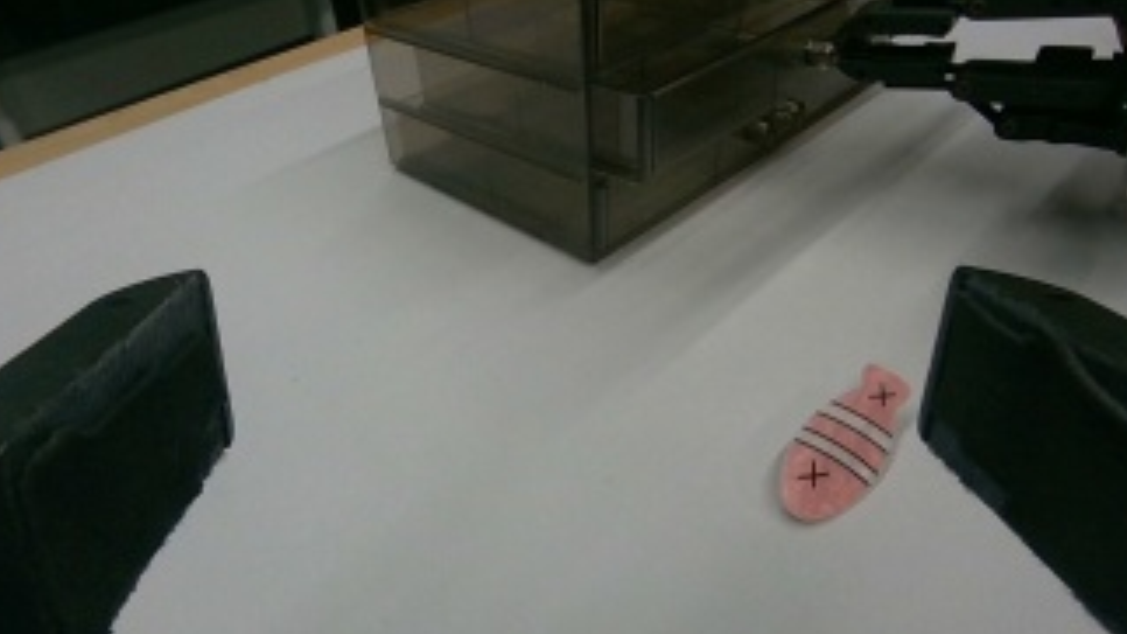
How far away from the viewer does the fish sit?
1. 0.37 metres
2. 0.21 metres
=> 2. 0.21 metres
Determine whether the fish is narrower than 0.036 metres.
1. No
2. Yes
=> 2. Yes
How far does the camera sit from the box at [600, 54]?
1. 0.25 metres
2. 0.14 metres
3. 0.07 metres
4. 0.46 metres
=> 1. 0.25 metres
